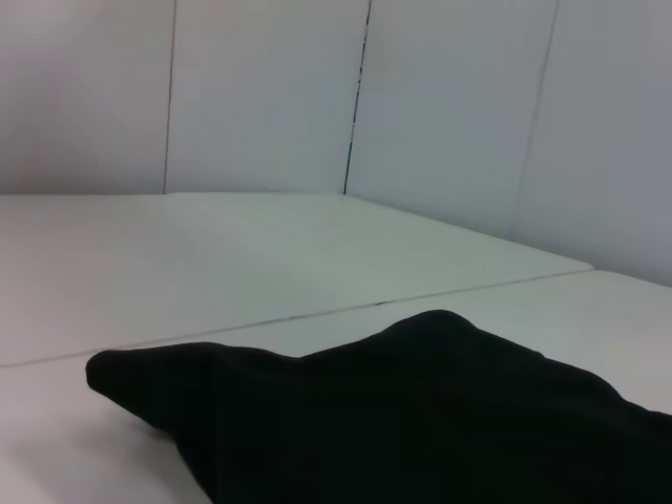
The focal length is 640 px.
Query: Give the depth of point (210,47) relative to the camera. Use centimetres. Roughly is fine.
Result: ~103 centimetres
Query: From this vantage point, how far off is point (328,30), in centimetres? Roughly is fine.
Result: ~114 centimetres
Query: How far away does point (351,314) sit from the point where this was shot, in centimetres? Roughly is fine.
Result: ~58 centimetres
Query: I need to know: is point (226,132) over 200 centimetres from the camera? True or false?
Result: false
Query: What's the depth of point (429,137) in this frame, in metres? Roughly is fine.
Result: ~1.11 metres
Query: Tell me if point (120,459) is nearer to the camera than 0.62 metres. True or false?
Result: true
